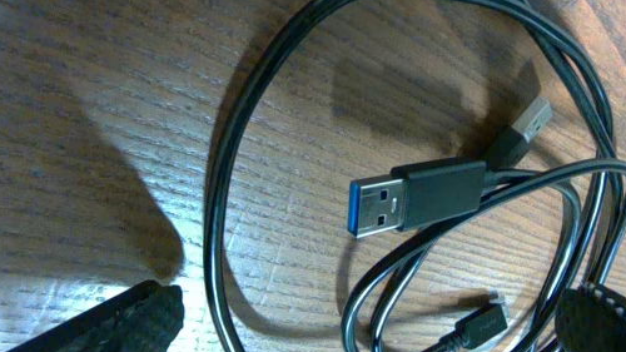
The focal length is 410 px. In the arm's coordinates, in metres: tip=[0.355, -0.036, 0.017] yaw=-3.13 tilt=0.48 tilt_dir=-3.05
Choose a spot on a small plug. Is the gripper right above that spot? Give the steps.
Small plug: pixel (482, 321)
Going straight down, the gripper lands at: (324, 243)
Gap right in the picture ≈ 0.059 m
Gap up in the picture ≈ -0.049 m
Picture right, in the arm's axes = (cos(yaw), sin(yaw)) = (cos(-3.13), sin(-3.13)) = (-1.000, -0.012)
Picture up, in the arm's axes = (-sin(yaw), cos(yaw)) = (0.012, -1.000)
Move = gap right × picture right + gap up × picture up = 0.059 × (-1.000, -0.012) + (-0.049) × (0.012, -1.000) = (-0.060, 0.048) m
Goal = tip + move = (0.355, -0.036) + (-0.060, 0.048) = (0.295, 0.012) m
Length of the move = √((-0.060)² + 0.048²) = 0.077 m
Lined up (within 0.02 m)? 0.077 ≥ 0.02, so no
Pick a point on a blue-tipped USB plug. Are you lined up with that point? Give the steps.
Blue-tipped USB plug: pixel (416, 197)
Going straight down, the gripper lands at: (324, 243)
Gap right in the picture ≈ 0.014 m
Gap up in the picture ≈ 0.024 m
Picture right, in the arm's axes = (cos(yaw), sin(yaw)) = (cos(-3.13), sin(-3.13)) = (-1.000, -0.012)
Picture up, in the arm's axes = (-sin(yaw), cos(yaw)) = (0.012, -1.000)
Move = gap right × picture right + gap up × picture up = 0.014 × (-1.000, -0.012) + 0.024 × (0.012, -1.000) = (-0.014, -0.024) m
Goal = tip + move = (0.355, -0.036) + (-0.014, -0.024) = (0.341, -0.060) m
Length of the move = √((-0.014)² + (-0.024)²) = 0.028 m
Lined up (within 0.02 m)? 0.028 ≥ 0.02, so no
